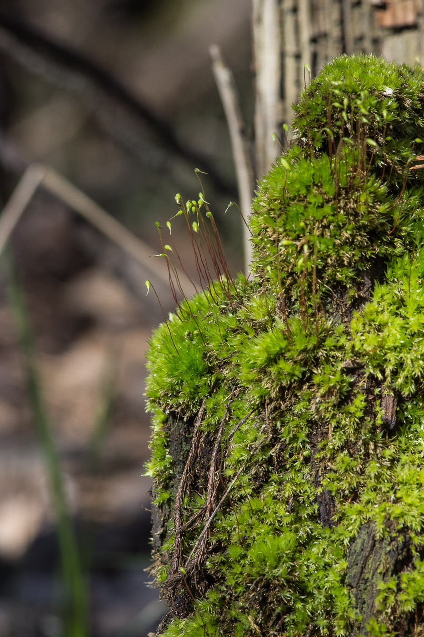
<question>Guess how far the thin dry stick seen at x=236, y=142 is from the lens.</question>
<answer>roughly 6.5 in</answer>
